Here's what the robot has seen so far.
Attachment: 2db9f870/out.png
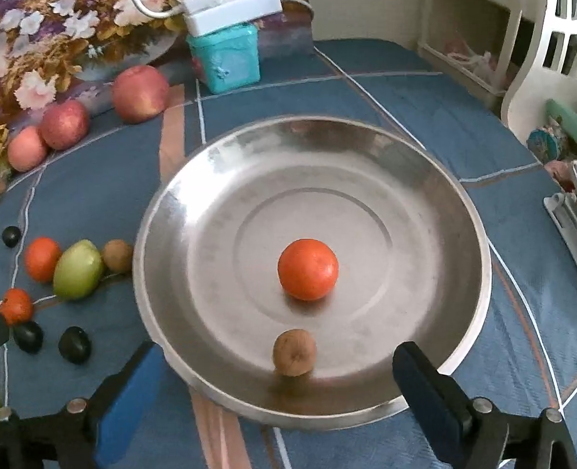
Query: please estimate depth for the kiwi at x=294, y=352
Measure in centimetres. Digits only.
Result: 14.3
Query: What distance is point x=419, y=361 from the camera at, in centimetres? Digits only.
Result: 8.6
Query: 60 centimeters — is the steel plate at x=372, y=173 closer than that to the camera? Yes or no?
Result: yes
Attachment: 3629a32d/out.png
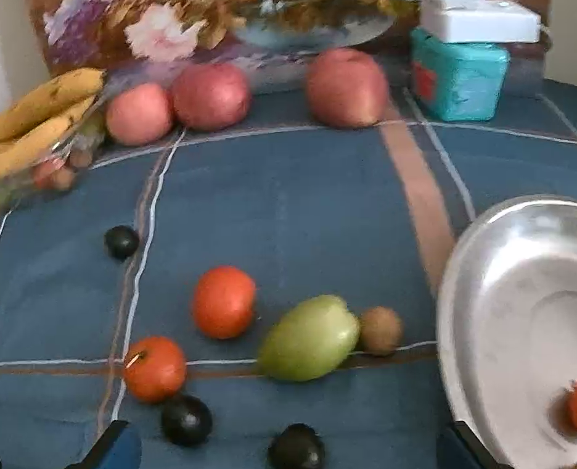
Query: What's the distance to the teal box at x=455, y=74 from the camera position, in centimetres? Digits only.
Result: 30.4
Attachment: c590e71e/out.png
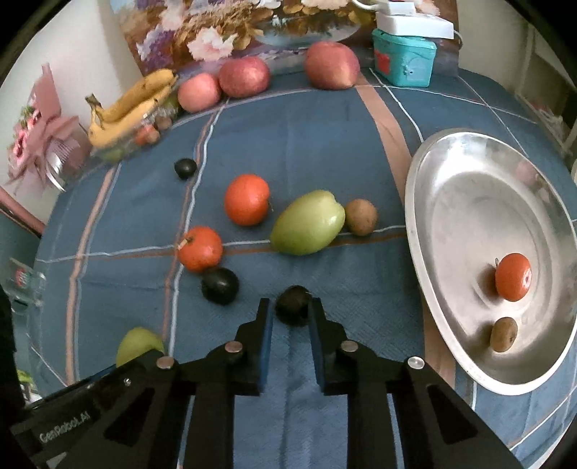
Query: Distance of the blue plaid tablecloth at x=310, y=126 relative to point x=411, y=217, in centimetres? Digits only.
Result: 14.9
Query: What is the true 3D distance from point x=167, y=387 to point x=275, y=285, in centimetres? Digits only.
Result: 10.9
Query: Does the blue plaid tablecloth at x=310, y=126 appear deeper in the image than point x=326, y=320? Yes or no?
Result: yes
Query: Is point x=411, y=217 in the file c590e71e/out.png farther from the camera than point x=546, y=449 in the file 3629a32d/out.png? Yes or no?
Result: no
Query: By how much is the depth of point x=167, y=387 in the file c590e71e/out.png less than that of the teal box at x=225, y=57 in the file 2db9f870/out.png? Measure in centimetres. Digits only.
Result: 25.2
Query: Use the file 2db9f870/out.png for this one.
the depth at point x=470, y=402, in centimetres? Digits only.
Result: 6.1
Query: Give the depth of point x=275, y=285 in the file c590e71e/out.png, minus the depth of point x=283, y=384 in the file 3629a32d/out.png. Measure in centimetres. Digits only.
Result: -3.3
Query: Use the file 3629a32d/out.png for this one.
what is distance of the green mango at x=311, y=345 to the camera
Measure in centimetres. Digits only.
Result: 17.3
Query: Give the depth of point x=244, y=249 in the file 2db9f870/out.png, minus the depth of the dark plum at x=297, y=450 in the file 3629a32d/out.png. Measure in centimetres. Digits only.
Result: 5.6
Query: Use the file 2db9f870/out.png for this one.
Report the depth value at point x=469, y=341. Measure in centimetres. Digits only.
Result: 12.8
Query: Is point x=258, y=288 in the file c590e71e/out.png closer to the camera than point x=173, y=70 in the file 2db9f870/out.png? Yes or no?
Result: yes
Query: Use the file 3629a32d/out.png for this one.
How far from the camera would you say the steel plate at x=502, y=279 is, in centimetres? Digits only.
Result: 21.6
